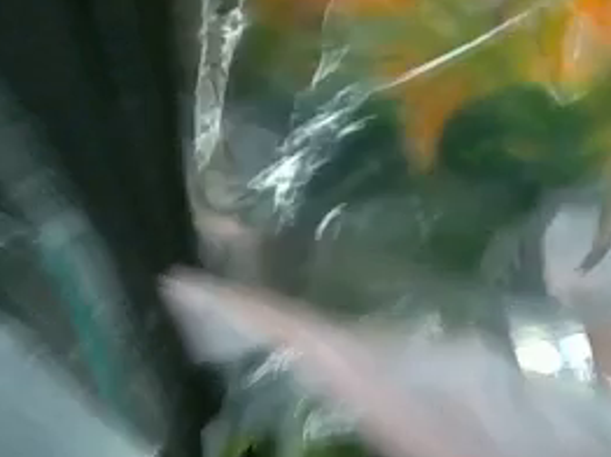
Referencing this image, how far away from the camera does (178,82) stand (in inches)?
4.22

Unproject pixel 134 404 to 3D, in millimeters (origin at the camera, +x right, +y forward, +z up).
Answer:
(-23, 122, -24)

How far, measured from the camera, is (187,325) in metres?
0.119

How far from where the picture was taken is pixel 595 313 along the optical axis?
0.306 meters

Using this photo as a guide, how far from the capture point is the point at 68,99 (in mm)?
94

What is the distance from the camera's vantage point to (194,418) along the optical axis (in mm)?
124

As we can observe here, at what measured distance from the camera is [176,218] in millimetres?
113

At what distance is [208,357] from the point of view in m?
0.123

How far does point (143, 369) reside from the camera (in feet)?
0.378

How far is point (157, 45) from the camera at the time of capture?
10.3cm
